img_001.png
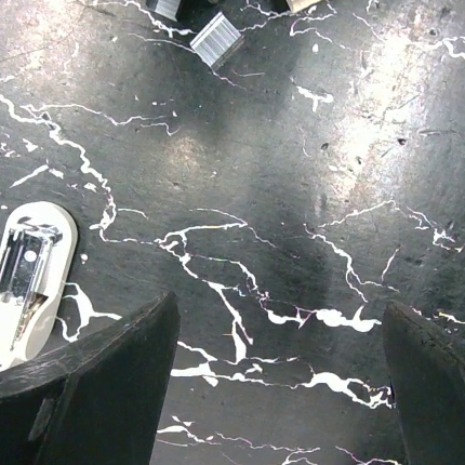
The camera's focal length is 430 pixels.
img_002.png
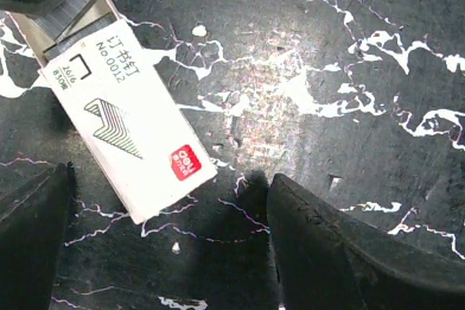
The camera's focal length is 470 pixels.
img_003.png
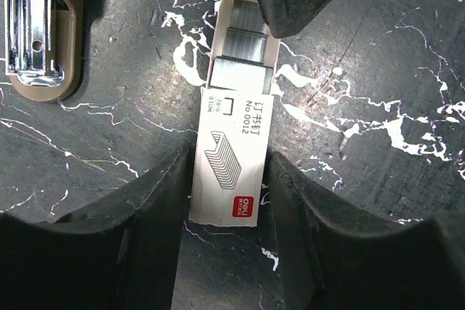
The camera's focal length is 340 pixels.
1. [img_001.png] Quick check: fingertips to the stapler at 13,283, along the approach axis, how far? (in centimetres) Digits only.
2.0
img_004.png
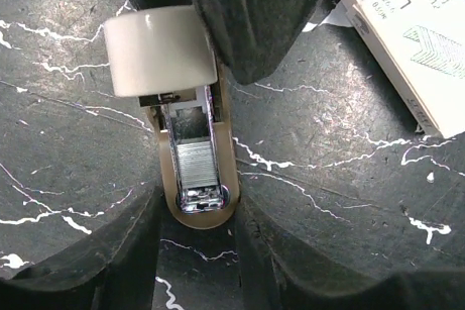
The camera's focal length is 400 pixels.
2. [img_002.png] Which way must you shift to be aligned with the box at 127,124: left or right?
left
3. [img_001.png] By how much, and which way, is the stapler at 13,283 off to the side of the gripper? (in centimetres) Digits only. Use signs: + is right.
-10.9
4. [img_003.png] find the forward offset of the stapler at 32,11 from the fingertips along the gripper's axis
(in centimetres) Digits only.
3.1
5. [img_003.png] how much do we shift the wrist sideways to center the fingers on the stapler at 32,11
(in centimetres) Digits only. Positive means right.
-7.5
